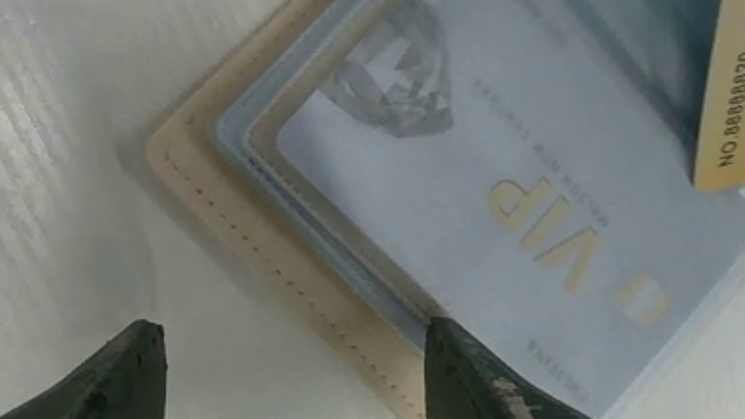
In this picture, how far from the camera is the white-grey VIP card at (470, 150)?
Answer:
It's roughly 0.144 m from the lens.
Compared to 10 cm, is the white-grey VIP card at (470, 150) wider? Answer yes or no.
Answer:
No
